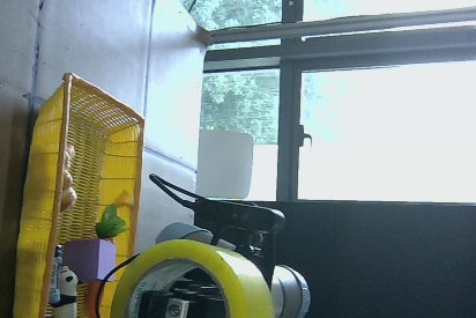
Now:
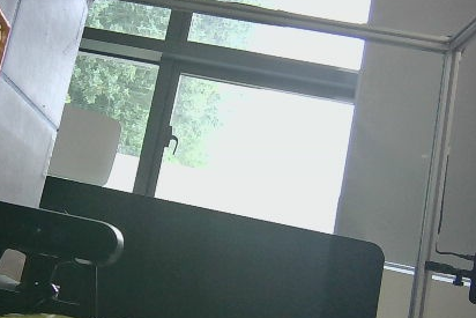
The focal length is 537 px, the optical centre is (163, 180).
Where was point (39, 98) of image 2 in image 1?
[176, 153]
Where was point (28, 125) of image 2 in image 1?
[171, 178]
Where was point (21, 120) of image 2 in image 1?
[165, 177]
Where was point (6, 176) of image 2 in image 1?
[162, 227]
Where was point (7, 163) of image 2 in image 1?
[161, 216]
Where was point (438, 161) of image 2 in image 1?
out of view
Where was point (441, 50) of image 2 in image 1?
out of view
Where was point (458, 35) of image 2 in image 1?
out of view
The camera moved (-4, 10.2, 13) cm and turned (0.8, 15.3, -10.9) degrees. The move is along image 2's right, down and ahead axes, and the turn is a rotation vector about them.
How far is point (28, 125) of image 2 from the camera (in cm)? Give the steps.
Same point in image 1: (171, 178)
Lens distortion: small
Corrected for the turn = (171, 178) rotated by (-0.8, -15.3, 10.9) degrees = (25, 173)
Disparity in y = 173 - 125 = 48 px
Pixels from centre = 173 - 180 = -7 px
Depth = (focal length × move down - pixels from centre × move ahead) / disparity = (537 × 10.2 - (-7) × 13) / 48 = (5477.4 - (-91)) / 48 = 5568.4 / 48 = 116.0 cm
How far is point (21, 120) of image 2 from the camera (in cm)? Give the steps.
Same point in image 1: (165, 177)
Lens distortion: small
Corrected for the turn = (165, 177) rotated by (-0.8, -15.3, 10.9) degrees = (19, 171)
Disparity in y = 171 - 120 = 51 px
Pixels from centre = 171 - 180 = -9 px
Depth = (focal length × move down - pixels from centre × move ahead) / disparity = (537 × 10.2 - (-9) × 13) / 51 = (5477.4 - (-117)) / 51 = 5594.4 / 51 = 109.7 cm
